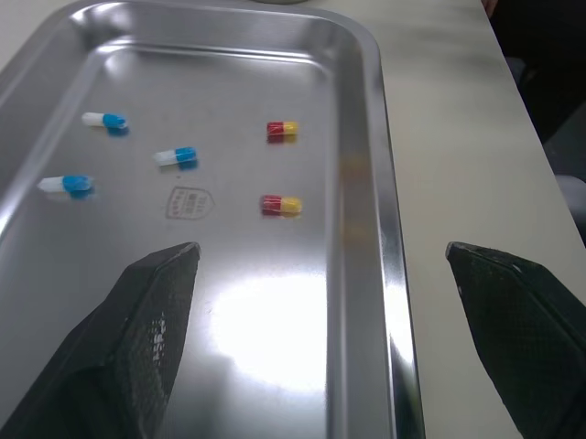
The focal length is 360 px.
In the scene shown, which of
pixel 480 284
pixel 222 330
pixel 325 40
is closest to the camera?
pixel 480 284

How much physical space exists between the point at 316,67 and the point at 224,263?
0.159m

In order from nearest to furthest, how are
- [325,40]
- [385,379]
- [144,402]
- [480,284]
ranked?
[144,402] < [480,284] < [385,379] < [325,40]

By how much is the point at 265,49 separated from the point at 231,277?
6.83 inches

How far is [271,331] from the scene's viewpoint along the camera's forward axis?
0.484ft

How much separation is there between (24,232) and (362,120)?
0.180m

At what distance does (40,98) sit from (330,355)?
0.217 m

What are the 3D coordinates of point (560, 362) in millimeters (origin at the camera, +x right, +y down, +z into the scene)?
(45, 24, 61)

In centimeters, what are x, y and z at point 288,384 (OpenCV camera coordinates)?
(-0.2, 6.3, 13.8)

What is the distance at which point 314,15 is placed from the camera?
0.239 metres

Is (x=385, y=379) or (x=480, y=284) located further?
(x=385, y=379)

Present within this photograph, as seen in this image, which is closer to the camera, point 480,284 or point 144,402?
point 144,402

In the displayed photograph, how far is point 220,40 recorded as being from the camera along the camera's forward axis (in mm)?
251

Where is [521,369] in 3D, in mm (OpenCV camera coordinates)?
(45, 30, 71)

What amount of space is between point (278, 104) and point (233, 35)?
6.5cm

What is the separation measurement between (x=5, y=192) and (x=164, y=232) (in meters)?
0.087

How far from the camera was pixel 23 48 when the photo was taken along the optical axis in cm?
21.7

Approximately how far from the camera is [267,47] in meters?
0.253

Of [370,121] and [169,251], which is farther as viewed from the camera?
[370,121]

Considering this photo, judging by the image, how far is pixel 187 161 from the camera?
0.202 m

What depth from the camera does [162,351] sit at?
0.072 metres

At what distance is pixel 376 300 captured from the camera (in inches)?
5.12

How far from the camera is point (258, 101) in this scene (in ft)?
0.766
